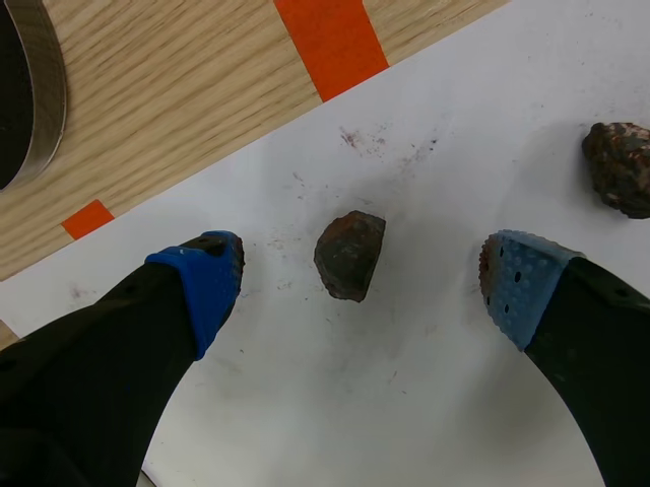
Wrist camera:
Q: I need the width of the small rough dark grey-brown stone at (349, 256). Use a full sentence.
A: From the image, the width of the small rough dark grey-brown stone at (349, 256) is estimated at 1.8 cm.
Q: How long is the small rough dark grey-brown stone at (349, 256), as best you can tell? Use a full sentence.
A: The longest visible dimension of the small rough dark grey-brown stone at (349, 256) is 2.7 cm.
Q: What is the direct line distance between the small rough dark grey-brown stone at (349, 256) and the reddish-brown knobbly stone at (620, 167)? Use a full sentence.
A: From the small rough dark grey-brown stone at (349, 256) to the reddish-brown knobbly stone at (620, 167) it is 6.9 cm.
